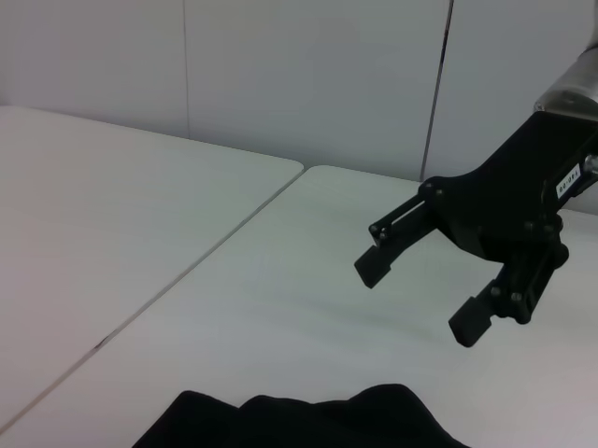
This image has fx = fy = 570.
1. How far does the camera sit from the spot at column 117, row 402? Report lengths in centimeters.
About 39.1 centimeters.
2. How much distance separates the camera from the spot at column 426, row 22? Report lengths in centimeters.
About 70.9 centimeters.
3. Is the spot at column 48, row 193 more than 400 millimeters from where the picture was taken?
Yes.
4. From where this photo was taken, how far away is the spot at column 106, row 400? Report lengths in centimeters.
About 39.2 centimeters.
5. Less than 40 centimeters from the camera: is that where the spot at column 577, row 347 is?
No.
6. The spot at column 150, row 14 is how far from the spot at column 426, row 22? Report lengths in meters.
About 0.396 meters.
